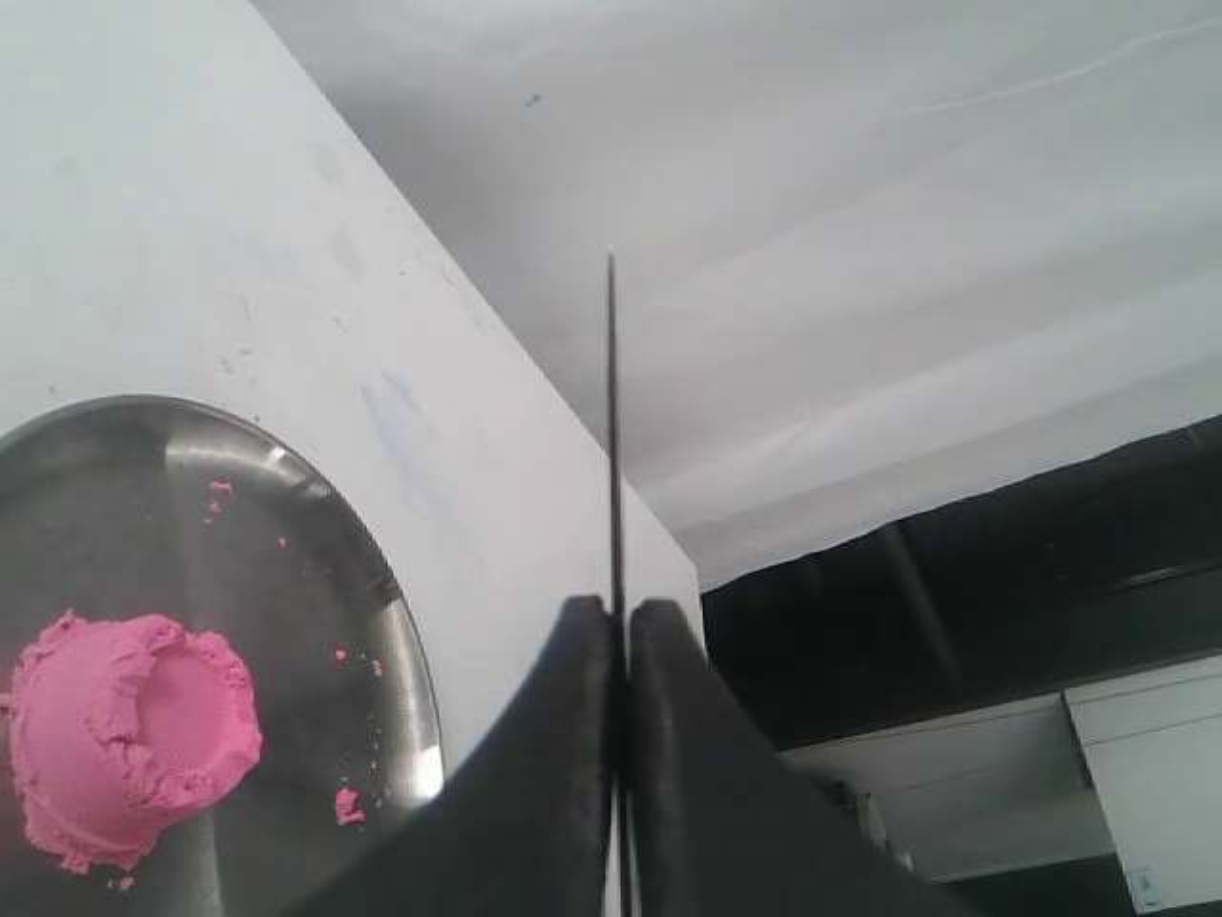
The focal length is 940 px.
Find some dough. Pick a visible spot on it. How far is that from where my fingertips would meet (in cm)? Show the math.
Where the fingertips would meet: at (622, 666), depth ~ 12.0 cm
Dough: at (134, 736), depth ~ 27.4 cm
Forward = object depth - fingertip depth = 27.4 - 12.0 = 15.4 cm
Right of the fingertips ~ -13.9 cm
Down from the fingertips ~ 6.1 cm
Straight-line distance = sqrt(forward**2 + right**2 + down**2) = sqrt(15.4**2 + (-13.9)**2 + 6.1**2) = 21.6 cm
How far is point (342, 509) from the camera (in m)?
0.440
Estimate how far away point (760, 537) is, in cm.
110.2
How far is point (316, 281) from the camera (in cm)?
52.4
